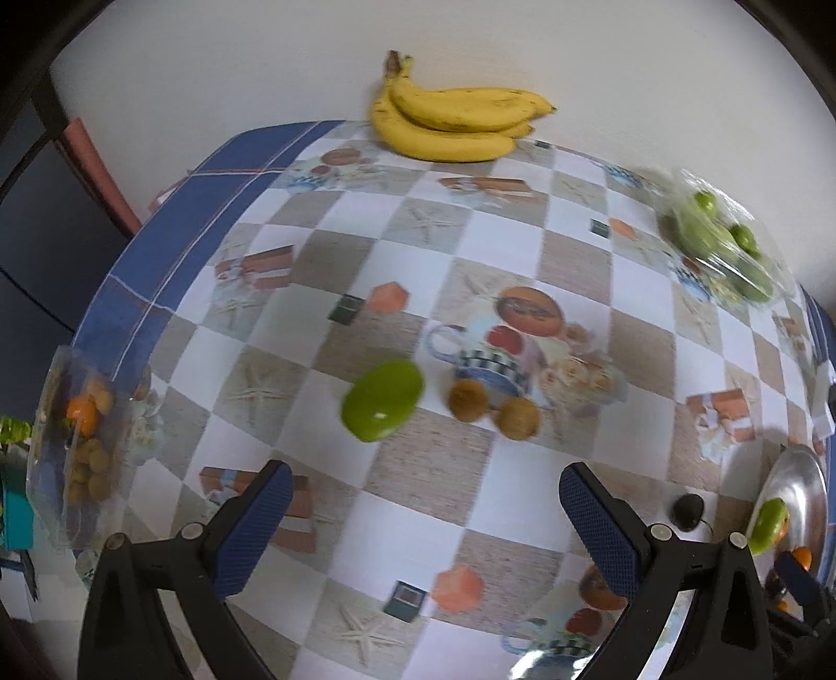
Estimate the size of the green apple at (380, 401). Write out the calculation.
Real size ≈ 5.3 cm
Endpoints: (347, 429), (419, 370)
Size in pixels = √((419 − 347)² + (429 − 370)²) = 93 px
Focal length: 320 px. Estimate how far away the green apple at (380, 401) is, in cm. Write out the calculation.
Distance = focal length × real size / size in pixels = 320 × 5.3 / 93 = 18.2 cm
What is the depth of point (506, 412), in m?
0.178
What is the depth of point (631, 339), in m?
0.210
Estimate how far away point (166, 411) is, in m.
0.207
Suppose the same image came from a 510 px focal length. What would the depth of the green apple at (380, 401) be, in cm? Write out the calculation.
Distance = focal length × real size / size in pixels = 510 × 5.3 / 93 = 29.1 cm
